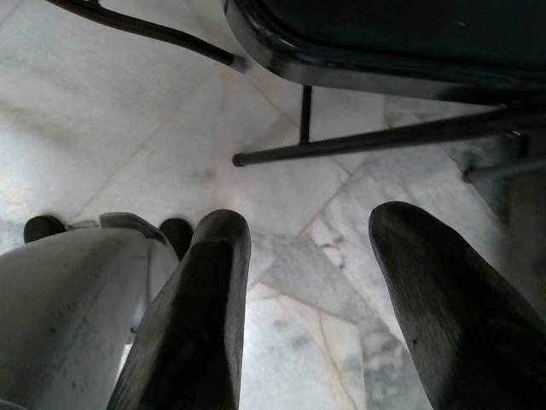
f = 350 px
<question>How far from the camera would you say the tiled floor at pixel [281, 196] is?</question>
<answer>64.4 cm</answer>
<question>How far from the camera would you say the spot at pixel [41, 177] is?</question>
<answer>60.1 cm</answer>
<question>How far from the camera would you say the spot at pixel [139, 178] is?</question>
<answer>61.5 cm</answer>
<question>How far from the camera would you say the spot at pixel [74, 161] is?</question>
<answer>60.4 cm</answer>
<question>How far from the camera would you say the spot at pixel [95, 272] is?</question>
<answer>19.4 cm</answer>
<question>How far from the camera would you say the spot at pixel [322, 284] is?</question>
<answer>65.5 cm</answer>
